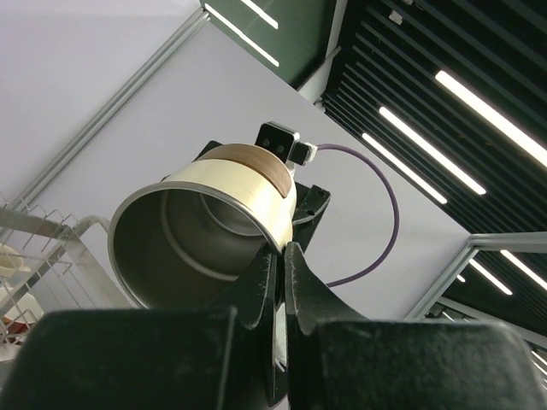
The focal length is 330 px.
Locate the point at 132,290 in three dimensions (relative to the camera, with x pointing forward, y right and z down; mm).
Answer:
(154, -67, 40)

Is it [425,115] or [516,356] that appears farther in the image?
[425,115]

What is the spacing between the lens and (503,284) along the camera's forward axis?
342.1 cm

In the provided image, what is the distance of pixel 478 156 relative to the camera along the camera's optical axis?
2521 millimetres

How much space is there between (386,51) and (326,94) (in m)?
1.139

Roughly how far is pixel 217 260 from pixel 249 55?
0.921 meters

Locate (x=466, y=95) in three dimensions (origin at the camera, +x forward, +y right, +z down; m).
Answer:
(2.035, 1.159, -0.679)

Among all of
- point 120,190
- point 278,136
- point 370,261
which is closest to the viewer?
point 278,136

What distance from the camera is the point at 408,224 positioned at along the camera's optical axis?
0.896 meters

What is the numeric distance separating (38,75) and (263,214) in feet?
2.834

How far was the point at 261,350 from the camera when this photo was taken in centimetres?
4.8

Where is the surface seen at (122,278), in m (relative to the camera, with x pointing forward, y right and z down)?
(0.151, -0.071, 0.033)

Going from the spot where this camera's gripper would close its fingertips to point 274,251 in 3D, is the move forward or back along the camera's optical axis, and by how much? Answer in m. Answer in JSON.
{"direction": "back", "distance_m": 0.022}

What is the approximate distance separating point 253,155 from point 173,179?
0.052 metres

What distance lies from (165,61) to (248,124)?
32.9cm

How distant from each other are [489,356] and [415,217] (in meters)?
0.936

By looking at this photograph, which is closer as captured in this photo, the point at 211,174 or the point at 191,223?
the point at 211,174

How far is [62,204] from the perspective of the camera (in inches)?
37.85

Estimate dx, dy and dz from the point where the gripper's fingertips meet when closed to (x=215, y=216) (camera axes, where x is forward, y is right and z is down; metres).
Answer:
(0.042, -0.037, -0.013)

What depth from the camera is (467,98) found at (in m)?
2.043

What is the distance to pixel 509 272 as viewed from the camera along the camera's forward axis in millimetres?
3406

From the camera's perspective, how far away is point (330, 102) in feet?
11.650

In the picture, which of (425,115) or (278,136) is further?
(425,115)

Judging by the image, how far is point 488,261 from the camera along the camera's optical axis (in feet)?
11.370

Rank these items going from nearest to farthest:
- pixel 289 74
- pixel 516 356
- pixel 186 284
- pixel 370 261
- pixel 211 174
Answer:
pixel 516 356
pixel 211 174
pixel 186 284
pixel 370 261
pixel 289 74

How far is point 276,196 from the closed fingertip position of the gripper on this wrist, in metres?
0.024

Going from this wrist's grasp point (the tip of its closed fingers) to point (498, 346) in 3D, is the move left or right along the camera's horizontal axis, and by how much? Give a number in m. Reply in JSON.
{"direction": "right", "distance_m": 0.020}
